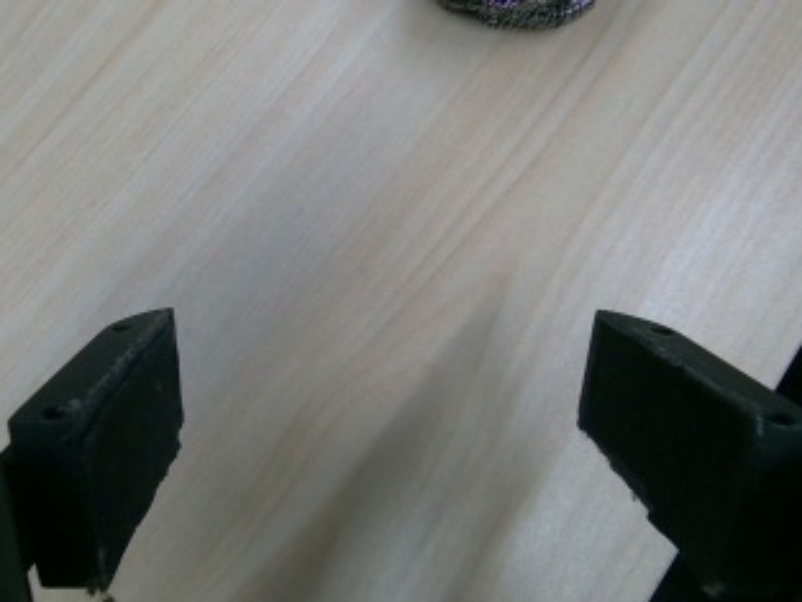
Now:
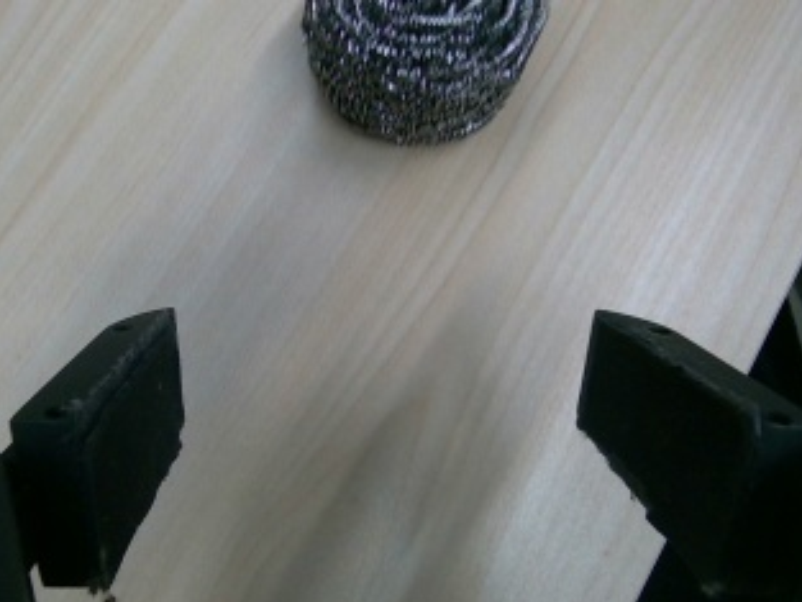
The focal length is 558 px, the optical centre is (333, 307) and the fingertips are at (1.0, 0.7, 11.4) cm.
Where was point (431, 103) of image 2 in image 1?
out of view
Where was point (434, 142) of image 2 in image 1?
[530, 25]
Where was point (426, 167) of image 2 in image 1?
[518, 55]
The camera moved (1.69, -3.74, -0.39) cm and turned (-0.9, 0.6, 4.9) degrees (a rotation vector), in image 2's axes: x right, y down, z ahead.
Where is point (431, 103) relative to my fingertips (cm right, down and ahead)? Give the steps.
Same point in image 1: out of view, so can't triangulate
Depth by eye ≈ 12.8 cm
Right of the camera = (x − centre x) × depth / focal length = (431 − 333) × 12.8 / 558 = 2.2 cm
Down from the camera = (y − centre y) × depth / focal length = (103 − 307) × 12.8 / 558 = -4.7 cm
From the fingertips = (right, down, depth) − fingertips = (2.2, -4.7, 12.8) − (1.0, 0.7, 11.4) = (1.2, -5.4, 1.4) cm
Would closing now pinch that exact spot? no
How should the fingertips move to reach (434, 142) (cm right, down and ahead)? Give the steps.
Same point in image 1: (530, 25)
Lens distortion: small
Without the rotation = (530, 25) rotated by (0.9, -0.6, -4.9) degrees = (500, -1)
Shift in y = -1 − 142 = -143 px
Pixels from centre = -1 − 307 = -308 px
Depth = (focal length × move down − pixels from centre × move ahead) / shift = (558 × (-3.74) − (-308) × (-0.39)) / (-143) = (-2086.92 − 120.12) / (-143) = -2207.04 / (-143) = 15.4 cm
Right of the camera = (x − centre x) × depth / focal length = (434 − 333) × 15.4 / 558 = 2.8 cm
Down from the camera = (y − centre y) × depth / focal length = (142 − 307) × 15.4 / 558 = -4.6 cm
From the fingertips = (right, down, depth) − fingertips = (2.8, -4.6, 15.4) − (1.0, 0.7, 11.4) = (1.8, -5.3, 4.0) cm
Would closing now pinch that exact spot? no
